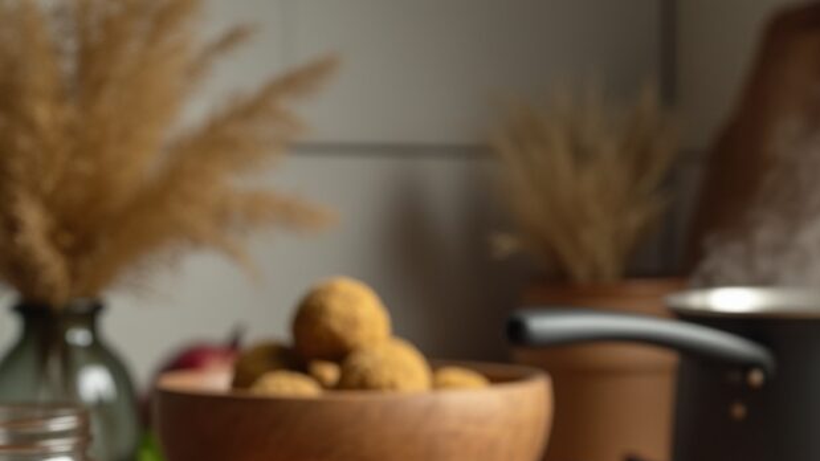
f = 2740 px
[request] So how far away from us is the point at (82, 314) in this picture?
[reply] Depth: 1.39 metres.
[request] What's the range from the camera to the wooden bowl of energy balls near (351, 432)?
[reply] Roughly 1.21 metres from the viewpoint.
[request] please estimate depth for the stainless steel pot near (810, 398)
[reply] The camera is 1.26 metres from the stainless steel pot near (810, 398).
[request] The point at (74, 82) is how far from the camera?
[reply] Roughly 1.39 metres.
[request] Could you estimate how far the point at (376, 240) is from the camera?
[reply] I'd say 1.66 metres.
